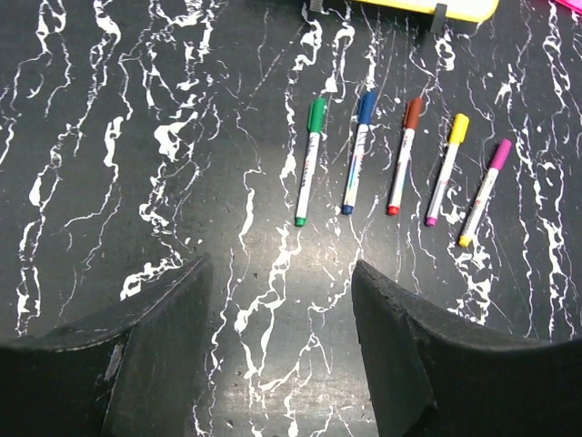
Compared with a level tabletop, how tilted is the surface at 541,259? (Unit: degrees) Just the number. 0
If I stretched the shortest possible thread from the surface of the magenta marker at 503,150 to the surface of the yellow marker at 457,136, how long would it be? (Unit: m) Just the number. 0.032
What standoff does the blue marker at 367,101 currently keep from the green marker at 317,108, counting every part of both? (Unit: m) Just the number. 0.034
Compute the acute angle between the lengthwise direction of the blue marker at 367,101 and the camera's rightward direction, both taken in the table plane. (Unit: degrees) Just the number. 77
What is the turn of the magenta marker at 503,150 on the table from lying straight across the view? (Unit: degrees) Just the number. 62
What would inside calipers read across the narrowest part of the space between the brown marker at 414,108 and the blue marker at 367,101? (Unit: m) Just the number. 0.036
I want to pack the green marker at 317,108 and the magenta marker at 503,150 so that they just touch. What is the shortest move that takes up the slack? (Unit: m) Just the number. 0.170
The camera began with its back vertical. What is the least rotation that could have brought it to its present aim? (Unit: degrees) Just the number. 75
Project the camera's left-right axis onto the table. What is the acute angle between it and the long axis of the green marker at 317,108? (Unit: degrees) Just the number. 81
